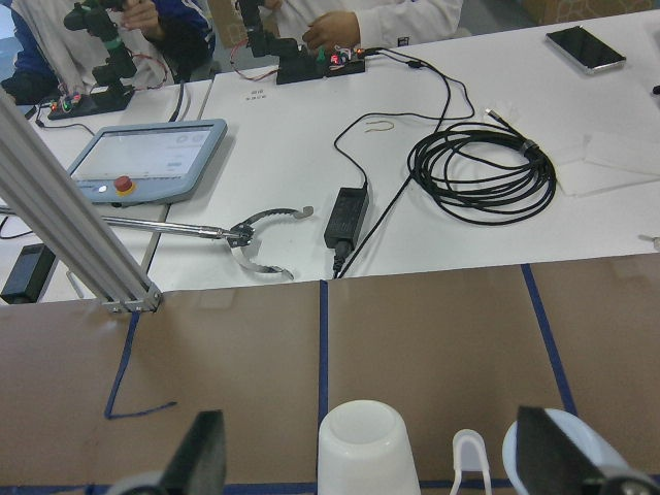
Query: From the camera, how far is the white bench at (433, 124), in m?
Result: 0.875 metres
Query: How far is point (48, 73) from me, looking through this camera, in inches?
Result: 56.0 inches
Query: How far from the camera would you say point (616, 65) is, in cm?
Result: 88.7 centimetres
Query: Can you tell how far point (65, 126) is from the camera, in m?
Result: 1.099 metres
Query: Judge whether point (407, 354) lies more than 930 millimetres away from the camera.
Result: no
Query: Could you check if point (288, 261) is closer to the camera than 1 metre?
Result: yes
